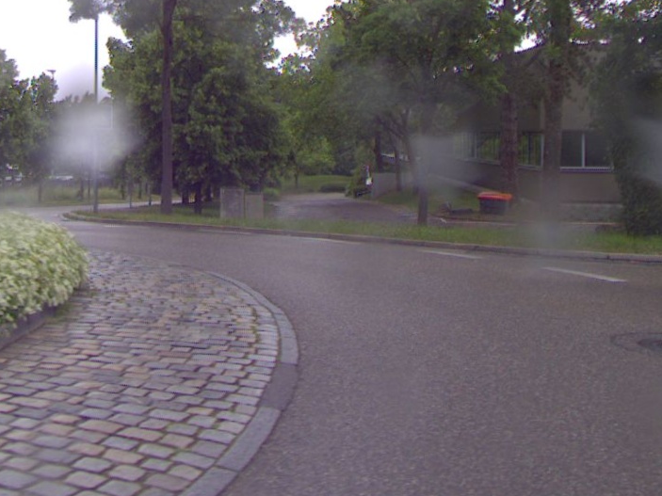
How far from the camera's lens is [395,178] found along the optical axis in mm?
69142

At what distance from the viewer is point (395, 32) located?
27354 millimetres

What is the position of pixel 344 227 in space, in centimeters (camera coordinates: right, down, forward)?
(19, -41, 1882)

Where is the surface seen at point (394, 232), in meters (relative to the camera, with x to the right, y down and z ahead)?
(1.08, -0.29, 18.02)

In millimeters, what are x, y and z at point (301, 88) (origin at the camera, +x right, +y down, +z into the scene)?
(-1736, -8904, 54177)

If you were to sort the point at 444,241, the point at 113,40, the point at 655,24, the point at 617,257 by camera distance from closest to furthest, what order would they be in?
the point at 617,257 → the point at 444,241 → the point at 655,24 → the point at 113,40

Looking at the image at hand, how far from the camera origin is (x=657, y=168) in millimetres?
25295

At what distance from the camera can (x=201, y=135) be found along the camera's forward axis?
3077 centimetres

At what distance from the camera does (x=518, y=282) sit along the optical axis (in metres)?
10.9

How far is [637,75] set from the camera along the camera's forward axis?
2459 cm

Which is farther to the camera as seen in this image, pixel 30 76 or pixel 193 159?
pixel 30 76

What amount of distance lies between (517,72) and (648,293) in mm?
28023

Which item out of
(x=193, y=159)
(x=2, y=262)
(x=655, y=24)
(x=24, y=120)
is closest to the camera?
(x=2, y=262)

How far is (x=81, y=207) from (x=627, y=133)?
46.9 ft

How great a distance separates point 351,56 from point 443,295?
17611mm

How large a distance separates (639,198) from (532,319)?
18084mm

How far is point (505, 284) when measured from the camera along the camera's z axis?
35.5 feet

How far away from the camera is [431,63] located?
27.3 m

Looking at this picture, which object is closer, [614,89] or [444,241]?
[444,241]

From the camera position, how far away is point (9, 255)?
692 cm

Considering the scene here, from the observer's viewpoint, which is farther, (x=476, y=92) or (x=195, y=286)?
(x=476, y=92)

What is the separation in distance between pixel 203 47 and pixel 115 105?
13.2 ft

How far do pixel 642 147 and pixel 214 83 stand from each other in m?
13.3
